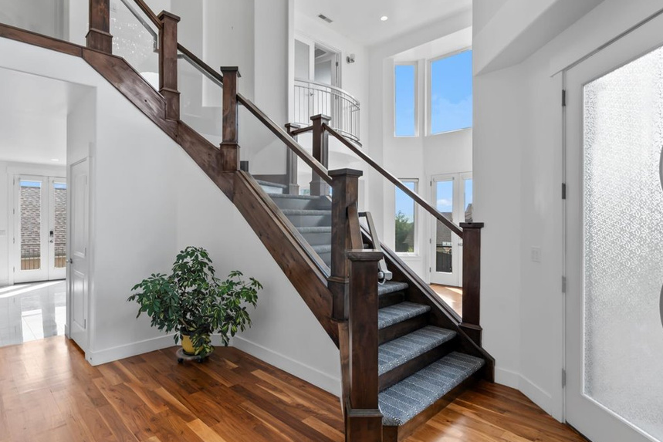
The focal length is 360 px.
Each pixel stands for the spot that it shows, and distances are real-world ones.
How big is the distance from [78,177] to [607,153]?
437 centimetres

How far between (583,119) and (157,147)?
3.50 metres

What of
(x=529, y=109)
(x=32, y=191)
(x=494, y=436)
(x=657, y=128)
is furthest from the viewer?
(x=32, y=191)

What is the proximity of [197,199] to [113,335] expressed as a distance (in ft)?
4.85

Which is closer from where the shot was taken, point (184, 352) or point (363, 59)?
point (184, 352)

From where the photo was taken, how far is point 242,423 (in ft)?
7.36

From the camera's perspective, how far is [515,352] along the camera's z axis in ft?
9.47

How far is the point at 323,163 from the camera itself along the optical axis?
4.44 meters

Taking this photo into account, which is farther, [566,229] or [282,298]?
[282,298]

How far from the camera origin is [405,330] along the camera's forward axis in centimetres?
307

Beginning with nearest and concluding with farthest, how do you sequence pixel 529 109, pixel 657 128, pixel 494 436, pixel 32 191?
pixel 657 128, pixel 494 436, pixel 529 109, pixel 32 191

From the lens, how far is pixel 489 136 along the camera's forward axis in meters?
3.01

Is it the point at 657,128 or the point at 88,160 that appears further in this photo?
the point at 88,160

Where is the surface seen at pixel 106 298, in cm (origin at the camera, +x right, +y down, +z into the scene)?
(-205, 71, 317)

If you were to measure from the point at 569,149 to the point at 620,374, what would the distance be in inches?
52.6

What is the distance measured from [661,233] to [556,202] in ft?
2.27

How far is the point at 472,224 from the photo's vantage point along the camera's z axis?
10.1 feet

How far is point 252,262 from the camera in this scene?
325 centimetres

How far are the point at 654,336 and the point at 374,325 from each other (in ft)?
4.40

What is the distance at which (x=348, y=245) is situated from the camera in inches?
91.8

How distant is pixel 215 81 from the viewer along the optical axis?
3794mm

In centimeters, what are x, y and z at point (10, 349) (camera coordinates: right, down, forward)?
(-315, 125, 336)

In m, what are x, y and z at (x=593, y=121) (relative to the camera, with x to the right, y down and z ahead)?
(1.56, -0.60, 2.30)
